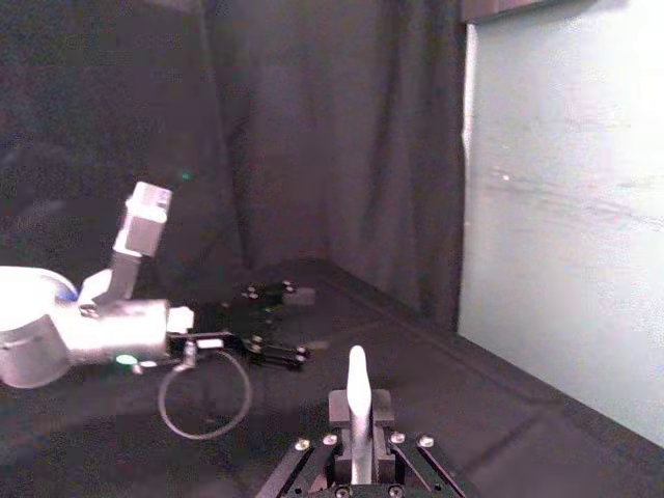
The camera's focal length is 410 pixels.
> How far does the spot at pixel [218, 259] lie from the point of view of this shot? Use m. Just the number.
0.856
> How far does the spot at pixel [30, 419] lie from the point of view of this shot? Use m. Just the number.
0.458
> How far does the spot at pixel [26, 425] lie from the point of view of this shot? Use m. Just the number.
0.450
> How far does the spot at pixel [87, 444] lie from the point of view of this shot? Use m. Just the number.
0.420
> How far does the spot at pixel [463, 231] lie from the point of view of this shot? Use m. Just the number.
0.903
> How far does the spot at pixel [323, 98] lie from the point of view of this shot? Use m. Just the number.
0.812
